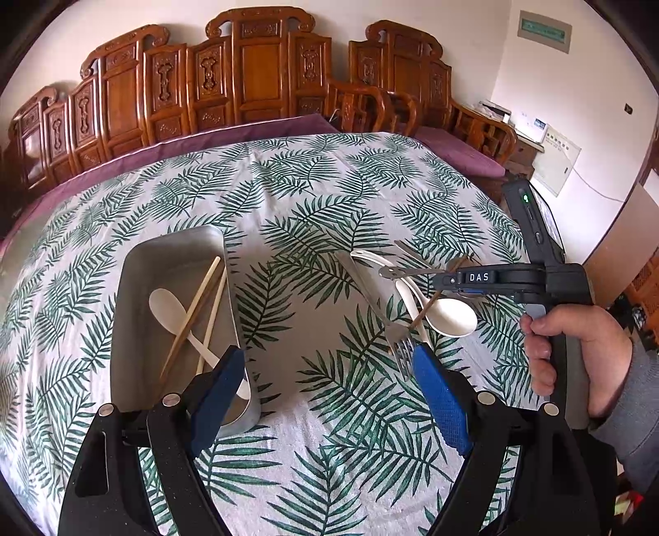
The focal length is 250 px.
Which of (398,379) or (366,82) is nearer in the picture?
(398,379)

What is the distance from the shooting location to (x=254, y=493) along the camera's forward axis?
0.143 meters

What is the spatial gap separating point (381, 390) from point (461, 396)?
149mm

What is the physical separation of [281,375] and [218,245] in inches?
6.11

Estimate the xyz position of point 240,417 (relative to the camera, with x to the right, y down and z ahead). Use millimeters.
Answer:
(-58, 90, 142)

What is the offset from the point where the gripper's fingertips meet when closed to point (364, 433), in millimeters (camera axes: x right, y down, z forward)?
(30, 95, 56)

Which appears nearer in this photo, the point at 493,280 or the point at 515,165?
the point at 493,280

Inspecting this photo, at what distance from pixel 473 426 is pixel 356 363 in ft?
0.558

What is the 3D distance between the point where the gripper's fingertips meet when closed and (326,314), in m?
0.129

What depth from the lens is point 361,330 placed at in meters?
0.251

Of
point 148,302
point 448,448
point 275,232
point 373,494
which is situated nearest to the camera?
point 373,494

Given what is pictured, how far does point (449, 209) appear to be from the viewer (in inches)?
16.49

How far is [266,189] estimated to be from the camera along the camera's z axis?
1.295 ft

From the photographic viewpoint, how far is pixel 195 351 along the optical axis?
0.705 ft

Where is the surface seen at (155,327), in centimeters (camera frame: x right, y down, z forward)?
(-18.7, 5.0, 22.4)

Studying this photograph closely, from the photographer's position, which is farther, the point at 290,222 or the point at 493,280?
the point at 290,222

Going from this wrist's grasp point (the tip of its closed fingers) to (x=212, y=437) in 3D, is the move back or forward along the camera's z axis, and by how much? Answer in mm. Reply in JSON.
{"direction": "back", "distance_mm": 57}

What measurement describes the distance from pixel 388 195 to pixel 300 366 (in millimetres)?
334

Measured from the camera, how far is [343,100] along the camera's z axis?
2.884 feet

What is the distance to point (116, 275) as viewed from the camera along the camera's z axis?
10.17 inches

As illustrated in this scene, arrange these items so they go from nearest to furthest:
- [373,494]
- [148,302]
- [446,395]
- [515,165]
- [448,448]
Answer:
[446,395] → [373,494] → [448,448] → [148,302] → [515,165]

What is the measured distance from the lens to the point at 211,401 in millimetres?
79

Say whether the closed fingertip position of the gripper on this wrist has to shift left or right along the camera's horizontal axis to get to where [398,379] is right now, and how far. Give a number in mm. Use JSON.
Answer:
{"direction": "right", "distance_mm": 66}

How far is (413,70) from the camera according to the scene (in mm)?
1016

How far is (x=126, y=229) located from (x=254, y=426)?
1.215 ft

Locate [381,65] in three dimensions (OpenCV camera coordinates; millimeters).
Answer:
(282, -1151, 973)

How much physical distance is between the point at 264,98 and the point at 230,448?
1282 mm
